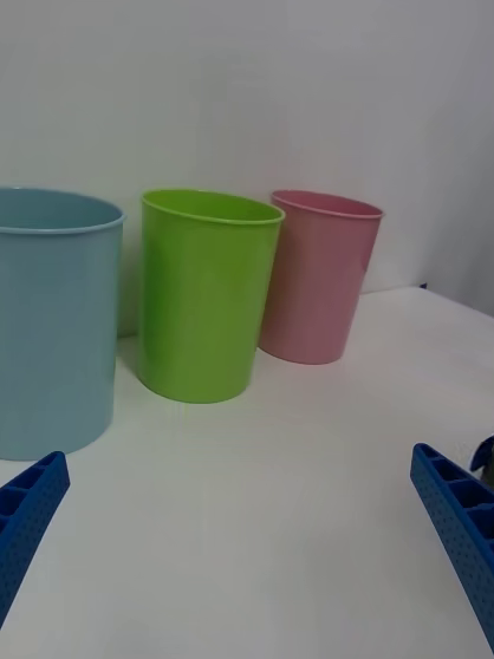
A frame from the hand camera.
I need to know: is the green bin at (205, 299) nearer the camera than the pink bin at (318, 282) is? True or false?
true
how far apart the pink bin at (318, 282) and the green bin at (205, 299)
183 mm
am i right that the surface at (371, 183) is further from camera than the light blue bin at (33, 328)
True or false?
true
At what distance from the camera does the surface at (454, 236) appear?
1076 mm
